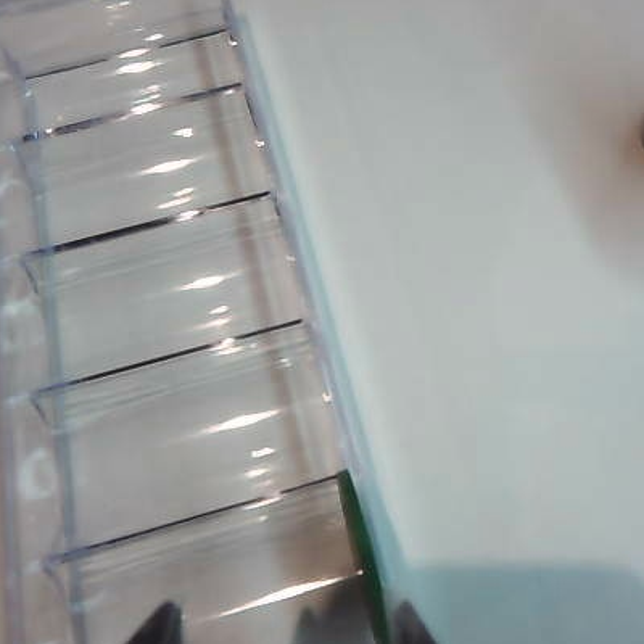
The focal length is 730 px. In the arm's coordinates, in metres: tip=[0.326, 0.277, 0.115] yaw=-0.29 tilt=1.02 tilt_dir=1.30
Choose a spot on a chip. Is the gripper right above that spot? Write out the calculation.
Chip: at (364, 565)
Going straight down, the gripper lands at: (325, 638)
Offset right in the picture ≈ 0.009 m
Offset up in the picture ≈ 0.013 m
Picture right, in the arm's axes = (cos(yaw), sin(yaw)) = (cos(-0.29), sin(-0.29)) = (0.958, -0.286)
Picture up, in the arm's axes = (-sin(yaw), cos(yaw)) = (0.286, 0.958)
Move = offset right × picture right + offset up × picture up = 0.009 × (0.958, -0.286) + 0.013 × (0.286, 0.958) = (0.012, 0.010) m
Target = tip + move = (0.326, 0.277) + (0.012, 0.010) = (0.338, 0.287) m
Length of the move = √(0.012² + 0.010²) = 0.016 m
Lined up (within 0.02 m)? 0.016 < 0.02, so yes
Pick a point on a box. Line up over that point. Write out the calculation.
Box: at (140, 264)
Going straight down, the gripper lands at: (325, 638)
Offset right in the picture ≈ -0.057 m
Offset up in the picture ≈ 0.097 m
Picture right, in the arm's axes = (cos(yaw), sin(yaw)) = (cos(-0.29), sin(-0.29)) = (0.958, -0.286)
Picture up, in the arm's axes = (-sin(yaw), cos(yaw)) = (0.286, 0.958)
Move = offset right × picture right + offset up × picture up = -0.057 × (0.958, -0.286) + 0.097 × (0.286, 0.958) = (-0.027, 0.109) m
Target = tip + move = (0.326, 0.277) + (-0.027, 0.109) = (0.299, 0.386) m
Length of the move = √((-0.027)² + 0.109²) = 0.112 m
Already lined up (within 0.02 m)? 0.112 ≥ 0.02, so no
